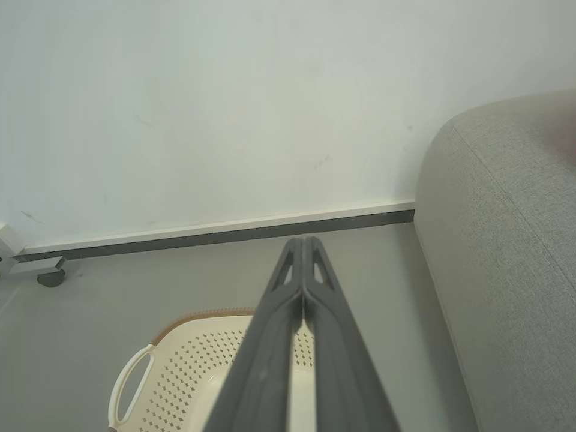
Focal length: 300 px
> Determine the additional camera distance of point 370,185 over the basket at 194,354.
179 mm.
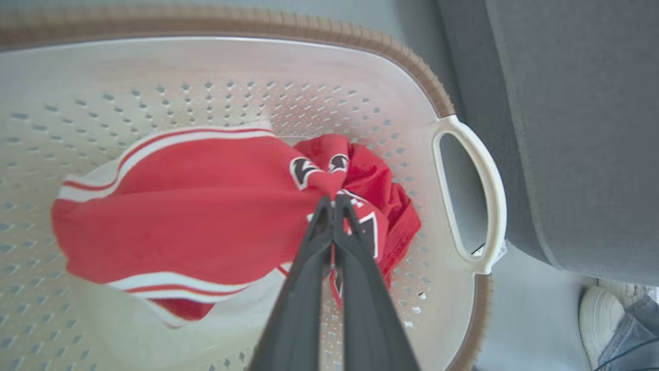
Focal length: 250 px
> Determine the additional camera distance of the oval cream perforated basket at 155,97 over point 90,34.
48 mm.
